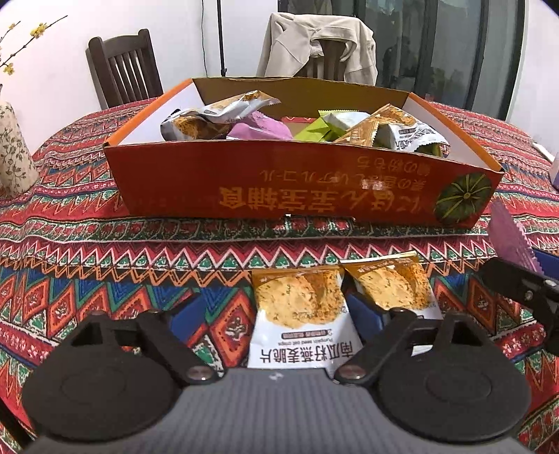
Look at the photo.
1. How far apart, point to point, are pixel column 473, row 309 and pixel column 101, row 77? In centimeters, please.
94.3 cm
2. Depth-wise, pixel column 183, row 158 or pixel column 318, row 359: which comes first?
Pixel column 318, row 359
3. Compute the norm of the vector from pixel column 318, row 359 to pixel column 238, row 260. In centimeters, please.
9.3 cm
